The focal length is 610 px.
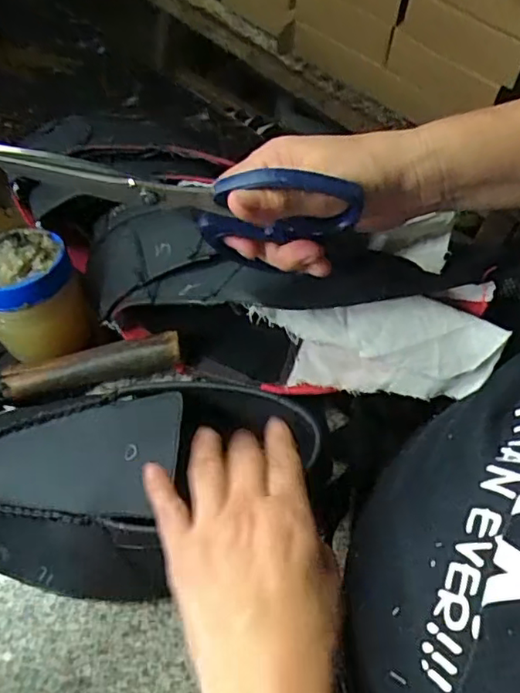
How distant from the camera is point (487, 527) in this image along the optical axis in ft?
0.83

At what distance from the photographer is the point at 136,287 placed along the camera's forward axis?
1.457 ft

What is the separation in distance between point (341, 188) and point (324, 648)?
0.709 ft

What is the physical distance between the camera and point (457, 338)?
39.9 cm

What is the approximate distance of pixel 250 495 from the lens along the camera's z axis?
310mm

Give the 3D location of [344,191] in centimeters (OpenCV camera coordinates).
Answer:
(4.3, -7.9, 30.8)

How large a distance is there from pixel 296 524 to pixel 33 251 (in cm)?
28.3

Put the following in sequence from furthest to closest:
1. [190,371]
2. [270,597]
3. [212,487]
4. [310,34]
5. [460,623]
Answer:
[310,34] → [190,371] → [212,487] → [270,597] → [460,623]

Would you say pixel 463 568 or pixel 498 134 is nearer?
pixel 463 568

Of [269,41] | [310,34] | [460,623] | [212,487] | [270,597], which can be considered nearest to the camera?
[460,623]

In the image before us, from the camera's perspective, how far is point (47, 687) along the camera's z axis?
15.02 inches

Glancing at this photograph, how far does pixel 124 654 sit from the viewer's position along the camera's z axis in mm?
390

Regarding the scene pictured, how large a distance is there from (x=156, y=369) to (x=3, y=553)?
166mm

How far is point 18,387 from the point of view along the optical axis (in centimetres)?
47.2

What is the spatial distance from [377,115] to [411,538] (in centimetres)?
98.5

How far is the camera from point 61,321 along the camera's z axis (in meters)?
0.47

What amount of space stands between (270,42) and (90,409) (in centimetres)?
108.2

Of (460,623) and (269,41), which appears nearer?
(460,623)

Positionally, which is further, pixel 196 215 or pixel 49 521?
pixel 49 521

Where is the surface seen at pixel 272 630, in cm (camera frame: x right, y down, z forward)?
(0.5, 12.2, 26.1)

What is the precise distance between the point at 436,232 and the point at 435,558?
0.26 metres

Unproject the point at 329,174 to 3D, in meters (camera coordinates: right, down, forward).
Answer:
(0.036, -0.089, 0.310)

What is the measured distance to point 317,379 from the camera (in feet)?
1.47
